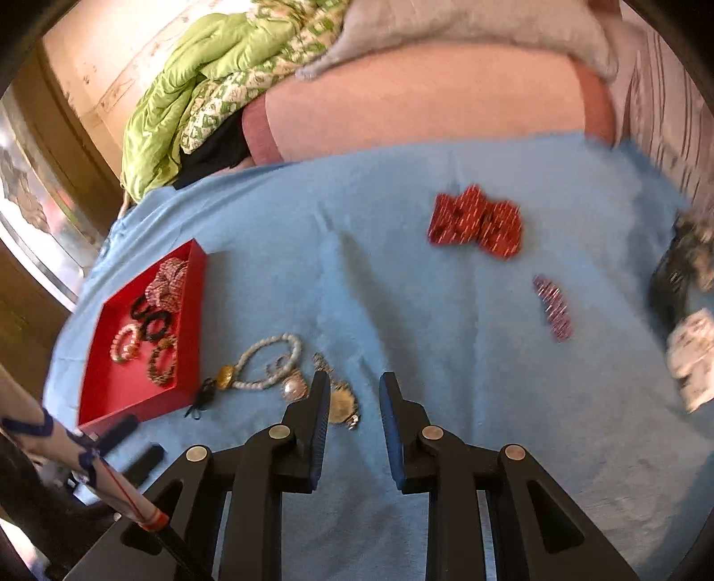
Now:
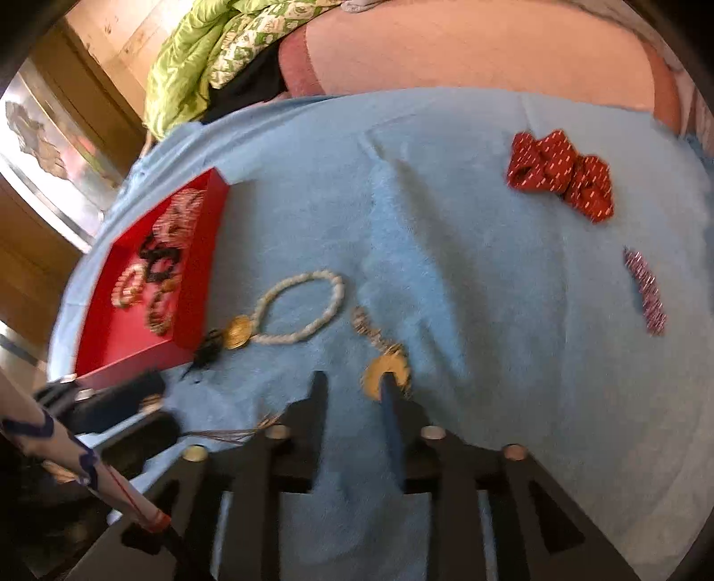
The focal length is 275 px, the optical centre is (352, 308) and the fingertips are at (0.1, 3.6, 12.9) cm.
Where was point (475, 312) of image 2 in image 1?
[401, 348]
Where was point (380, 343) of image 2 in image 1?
[333, 379]
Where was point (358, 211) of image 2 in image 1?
[311, 278]
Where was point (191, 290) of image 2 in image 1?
[186, 348]
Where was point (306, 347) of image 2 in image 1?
[279, 387]
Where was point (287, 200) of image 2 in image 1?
[254, 270]
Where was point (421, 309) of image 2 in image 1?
[360, 349]
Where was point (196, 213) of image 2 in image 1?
[182, 282]
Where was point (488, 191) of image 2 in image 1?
[413, 249]
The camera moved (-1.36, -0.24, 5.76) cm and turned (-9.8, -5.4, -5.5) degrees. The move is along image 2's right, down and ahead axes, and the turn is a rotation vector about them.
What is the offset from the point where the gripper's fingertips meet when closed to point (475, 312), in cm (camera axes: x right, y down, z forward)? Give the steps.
Match in image 1: (401, 348)
Lens distortion: too large to triangulate
Depth by eye ≈ 13.8 cm
Right of the camera ≈ 6.7 cm
Down from the camera ≈ 0.2 cm
Offset = (right, down, depth) − fingertips = (6.7, 0.2, 13.8) − (0.1, 3.6, 12.9) = (6.6, -3.4, 0.9) cm
Between the fingers? no
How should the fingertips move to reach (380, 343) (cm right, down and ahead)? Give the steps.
Match in image 1: (333, 379)
Lens distortion: small
Without the rotation = (333, 379) rotated by (9.8, 5.4, 5.5) degrees = (355, 330)
Disparity in x = 355 − 380 = -25 px
Pixels from centre = 355 − 352 = 3 px
Depth = (focal length × move right − pixels from centre × move ahead) ÷ disparity = (275 × (-1.36) − 3 × 5.76) ÷ (-25) = (-374 − 17.28) ÷ (-25) = -391.28 ÷ (-25) = 15.7 cm
Right of the camera = (x − centre x) × depth ÷ focal length = (380 − 352) × 15.7 ÷ 275 = 1.6 cm
Down from the camera = (y − centre y) × depth ÷ focal length = (343 − 308) × 15.7 ÷ 275 = 2.0 cm
Offset = (right, down, depth) − fingertips = (1.6, 2.0, 15.7) − (0.1, 3.6, 12.9) = (1.5, -1.6, 2.8) cm
Between the fingers? no
